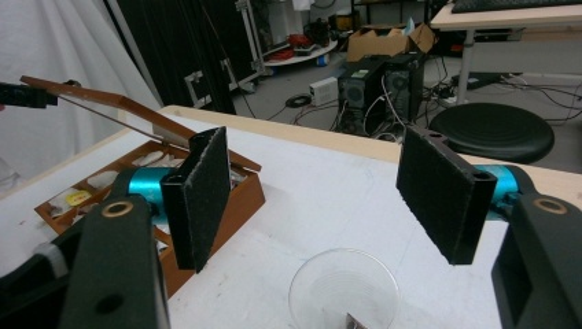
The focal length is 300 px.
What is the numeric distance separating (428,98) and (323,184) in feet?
5.894

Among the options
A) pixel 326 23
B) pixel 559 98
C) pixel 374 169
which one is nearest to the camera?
pixel 374 169

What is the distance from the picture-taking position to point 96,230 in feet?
0.202

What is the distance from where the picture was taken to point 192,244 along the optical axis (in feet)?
0.247

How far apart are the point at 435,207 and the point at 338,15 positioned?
3513 mm

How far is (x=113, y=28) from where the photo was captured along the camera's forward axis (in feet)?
5.872

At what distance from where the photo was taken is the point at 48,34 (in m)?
1.525

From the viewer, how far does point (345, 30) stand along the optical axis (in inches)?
126.01

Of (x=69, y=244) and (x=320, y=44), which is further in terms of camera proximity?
(x=320, y=44)

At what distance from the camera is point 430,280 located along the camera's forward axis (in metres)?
0.283

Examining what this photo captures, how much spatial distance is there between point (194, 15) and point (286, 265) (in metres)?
1.389

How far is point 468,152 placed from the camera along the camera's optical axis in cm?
80.5

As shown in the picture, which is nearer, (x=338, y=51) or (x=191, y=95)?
(x=191, y=95)

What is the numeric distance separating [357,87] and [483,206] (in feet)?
5.366

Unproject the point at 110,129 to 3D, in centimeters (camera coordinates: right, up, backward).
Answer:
(-112.1, 21.4, -184.4)

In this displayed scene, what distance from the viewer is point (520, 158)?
0.758 metres

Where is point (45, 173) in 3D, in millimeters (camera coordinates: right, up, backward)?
(-518, -20, -626)

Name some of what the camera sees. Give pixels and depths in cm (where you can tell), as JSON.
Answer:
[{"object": "box", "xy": [243, 202], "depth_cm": 37.8}, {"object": "clear cup", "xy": [343, 291]}]
